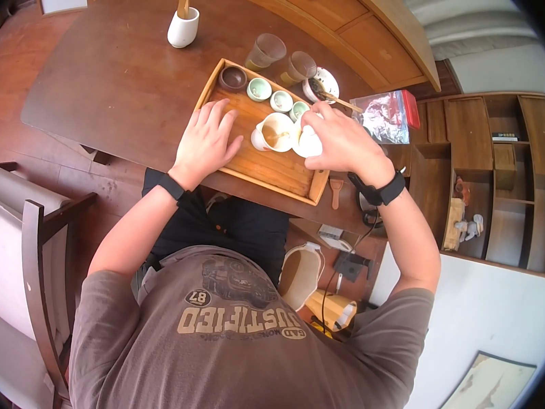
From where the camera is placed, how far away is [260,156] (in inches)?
19.15

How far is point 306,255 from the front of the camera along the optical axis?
1175 millimetres

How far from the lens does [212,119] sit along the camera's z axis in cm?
34.4

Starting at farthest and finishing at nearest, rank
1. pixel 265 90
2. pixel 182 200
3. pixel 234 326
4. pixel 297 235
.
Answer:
1. pixel 297 235
2. pixel 182 200
3. pixel 265 90
4. pixel 234 326

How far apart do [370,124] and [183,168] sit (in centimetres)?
58.7

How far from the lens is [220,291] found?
31.1 cm

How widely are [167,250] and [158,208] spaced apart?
0.197 metres

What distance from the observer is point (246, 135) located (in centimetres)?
46.2

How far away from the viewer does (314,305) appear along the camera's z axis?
4.536 ft

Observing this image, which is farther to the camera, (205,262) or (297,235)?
(297,235)

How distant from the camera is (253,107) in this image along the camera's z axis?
0.459m

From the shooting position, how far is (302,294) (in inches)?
44.62

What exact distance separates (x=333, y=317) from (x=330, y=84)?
1347 mm

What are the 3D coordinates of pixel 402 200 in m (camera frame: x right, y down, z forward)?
(0.187, -0.006, 0.259)

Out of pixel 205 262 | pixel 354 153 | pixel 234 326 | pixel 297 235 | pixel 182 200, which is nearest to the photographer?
pixel 234 326

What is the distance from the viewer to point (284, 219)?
2.276 feet

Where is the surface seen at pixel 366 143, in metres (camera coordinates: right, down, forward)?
(0.139, -0.089, 0.276)

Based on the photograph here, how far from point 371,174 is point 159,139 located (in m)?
0.400

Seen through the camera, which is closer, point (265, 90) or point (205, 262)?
point (205, 262)

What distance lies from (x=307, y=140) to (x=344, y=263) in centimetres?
147.3

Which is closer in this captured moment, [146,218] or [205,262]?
[146,218]

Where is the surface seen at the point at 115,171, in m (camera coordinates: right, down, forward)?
(-0.782, -0.169, 0.824)

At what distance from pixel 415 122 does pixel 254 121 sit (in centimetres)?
51.8
